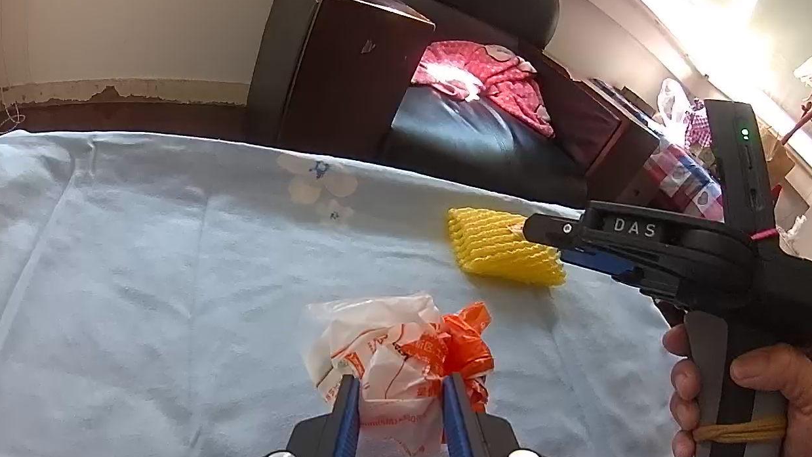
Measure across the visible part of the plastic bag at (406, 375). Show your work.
Physical span ≈ 6.2 cm
Edge pixels: (312, 381), (490, 370)
Apparent span = √((490 − 312)² + (381 − 370)²) = 178 px
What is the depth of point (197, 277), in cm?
16.8
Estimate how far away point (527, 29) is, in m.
1.063
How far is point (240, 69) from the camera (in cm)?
108.8
